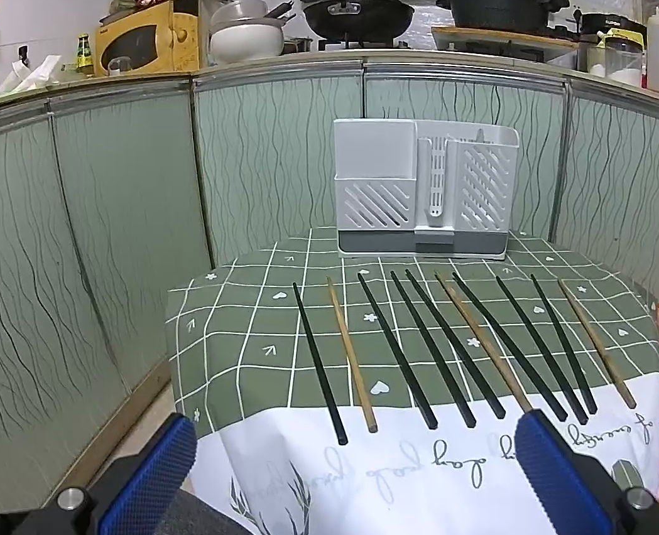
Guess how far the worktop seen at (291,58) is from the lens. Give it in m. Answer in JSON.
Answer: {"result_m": 0.810}
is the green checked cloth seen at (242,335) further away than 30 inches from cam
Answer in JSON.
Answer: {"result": false}
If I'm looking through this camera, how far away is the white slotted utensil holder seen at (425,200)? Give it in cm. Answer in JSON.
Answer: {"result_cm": 48.8}
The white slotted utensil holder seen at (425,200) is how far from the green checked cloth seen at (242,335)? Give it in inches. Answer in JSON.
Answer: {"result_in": 11.3}
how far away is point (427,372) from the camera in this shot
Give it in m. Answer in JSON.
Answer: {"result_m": 0.313}
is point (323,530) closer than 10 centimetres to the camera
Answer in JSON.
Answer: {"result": false}
